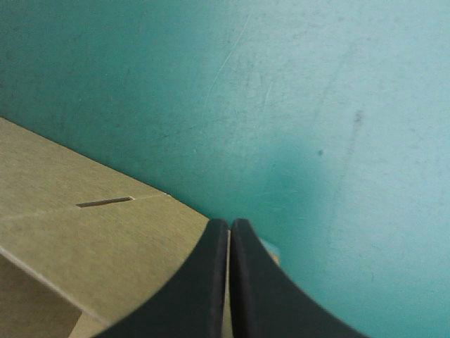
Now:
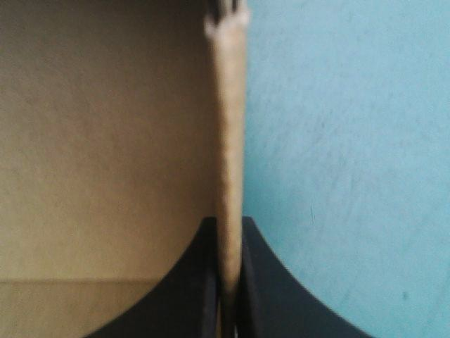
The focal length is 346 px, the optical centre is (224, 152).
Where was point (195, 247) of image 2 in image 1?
on the gripper
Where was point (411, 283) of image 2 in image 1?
[323, 142]
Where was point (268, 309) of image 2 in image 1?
on the gripper
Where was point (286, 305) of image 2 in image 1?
on the gripper
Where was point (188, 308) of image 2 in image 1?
on the gripper
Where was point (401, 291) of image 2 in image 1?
[317, 150]
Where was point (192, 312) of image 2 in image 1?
on the gripper
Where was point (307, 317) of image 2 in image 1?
on the gripper
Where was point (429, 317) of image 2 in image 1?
[345, 165]
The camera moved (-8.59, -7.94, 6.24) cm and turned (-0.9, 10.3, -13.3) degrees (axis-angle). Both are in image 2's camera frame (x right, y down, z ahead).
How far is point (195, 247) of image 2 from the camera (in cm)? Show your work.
Match in image 1: it moves with the camera, so can't triangulate
Depth by eye ≈ 9.7 cm
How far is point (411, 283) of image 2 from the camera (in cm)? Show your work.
Match in image 1: (323, 142)
Lens distortion: small
Corrected for the turn = (323, 142) rotated by (0.9, -10.3, 13.3) degrees = (259, 152)
Shift in x = 259 - 411 = -152 px
Pixels from centre = 259 - 224 = 35 px
Depth = (focal length * move right - pixels from centre * move ahead) / shift = (346 * (-8.59) - 35 * 6.24) / (-152) = (-2972.14 - 218.4) / (-152) = -3190.54 / (-152) = 21.0 cm
